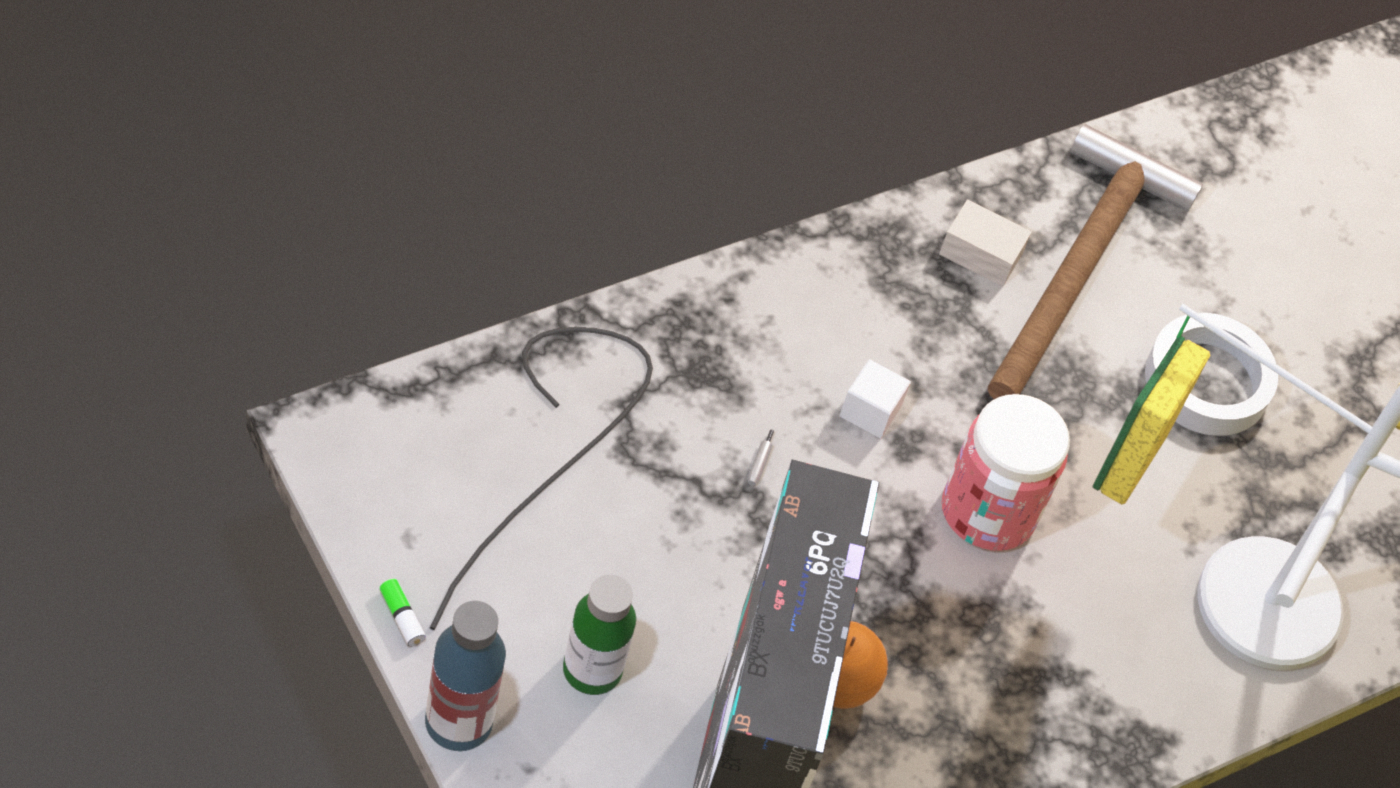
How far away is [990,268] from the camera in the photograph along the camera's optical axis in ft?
7.27

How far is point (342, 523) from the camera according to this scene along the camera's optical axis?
201.0 centimetres

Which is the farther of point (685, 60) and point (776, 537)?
point (685, 60)

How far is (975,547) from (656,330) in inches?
11.85

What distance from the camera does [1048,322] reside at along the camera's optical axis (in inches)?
85.81

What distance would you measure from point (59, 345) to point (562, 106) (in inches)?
24.97

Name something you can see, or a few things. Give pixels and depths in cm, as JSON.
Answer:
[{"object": "plug", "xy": [760, 460], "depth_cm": 208.4}, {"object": "block", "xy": [874, 398], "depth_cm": 209.9}]

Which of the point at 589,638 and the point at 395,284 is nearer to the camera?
the point at 589,638

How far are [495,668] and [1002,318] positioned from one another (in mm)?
579

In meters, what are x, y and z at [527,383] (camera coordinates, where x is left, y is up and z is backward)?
(0.132, 0.008, -2.103)

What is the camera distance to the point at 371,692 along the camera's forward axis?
8.708ft

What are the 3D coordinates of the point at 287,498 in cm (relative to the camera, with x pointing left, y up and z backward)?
(30.4, -7.7, -203.0)

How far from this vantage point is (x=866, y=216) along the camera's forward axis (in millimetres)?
2244

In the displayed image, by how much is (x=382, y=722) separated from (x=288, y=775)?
105 millimetres

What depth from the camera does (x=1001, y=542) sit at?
6.776 feet

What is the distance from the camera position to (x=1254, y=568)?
6.862 ft

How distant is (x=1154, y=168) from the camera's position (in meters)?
2.29
